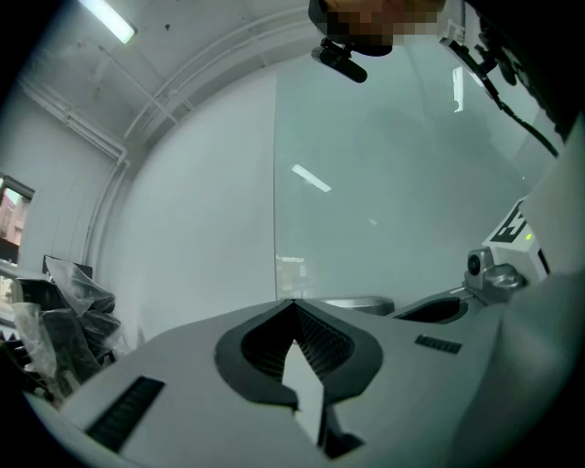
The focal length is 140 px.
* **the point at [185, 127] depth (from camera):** 44.0 in
